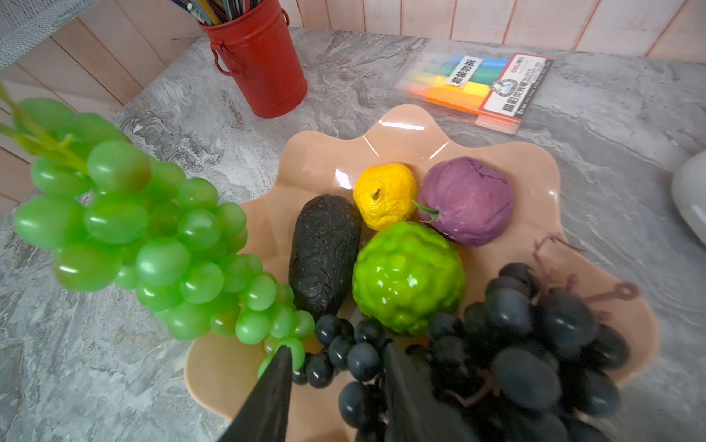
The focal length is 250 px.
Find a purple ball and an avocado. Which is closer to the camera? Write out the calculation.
Purple ball: pixel (467, 189), depth ≈ 14.8 cm
Avocado: pixel (327, 227), depth ≈ 17.6 cm
Comparison: 14.8 < 17.6
Closer to the camera: purple ball
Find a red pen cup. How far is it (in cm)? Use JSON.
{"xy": [251, 42], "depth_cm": 27.4}
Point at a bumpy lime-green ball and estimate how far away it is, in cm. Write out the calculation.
Position in the image: (408, 273)
Endpoints: (383, 324), (435, 231)
Size in the image = √((435 − 383)² + (324 − 231)²) = 107 px
Actual size ≈ 6.0 cm
Distance from the camera = focal length × actual size ÷ size in the image = 250 × 6.0 ÷ 107 = 14.0 cm
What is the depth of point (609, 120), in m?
0.228
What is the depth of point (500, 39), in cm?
33.2
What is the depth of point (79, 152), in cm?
9.1
